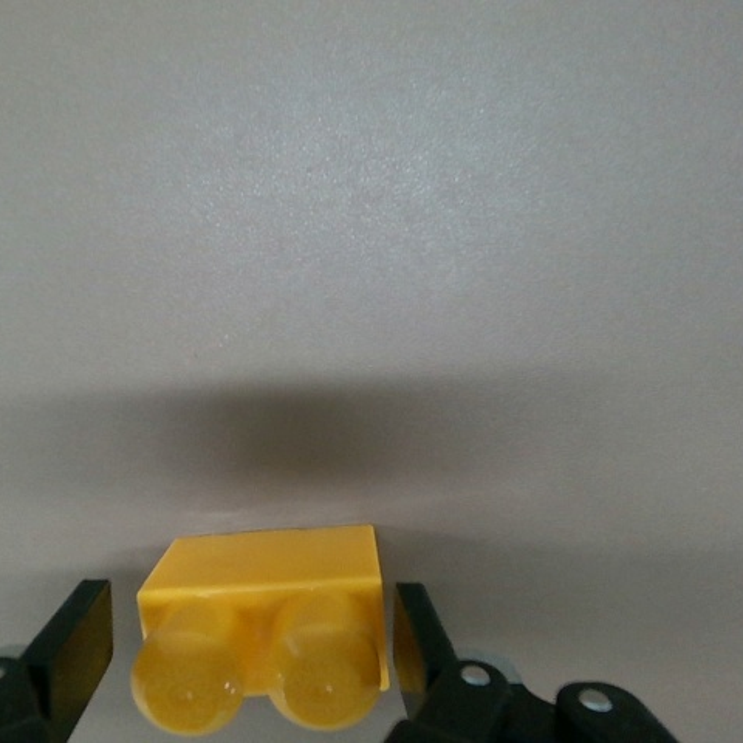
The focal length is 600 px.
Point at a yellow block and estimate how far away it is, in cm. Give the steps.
Location: (253, 612)
Opposite edges: (146, 638), (383, 625)
Size in pixels = sqrt((383 - 146)^2 + (638 - 625)^2) = 237 px
Physical size: about 5.7 cm
Depth = focal length * physical size / size in pixels = 600 * 5.7 / 237 = 14.4 cm
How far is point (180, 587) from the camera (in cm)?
15.2
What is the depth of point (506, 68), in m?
0.164
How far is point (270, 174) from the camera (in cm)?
17.2
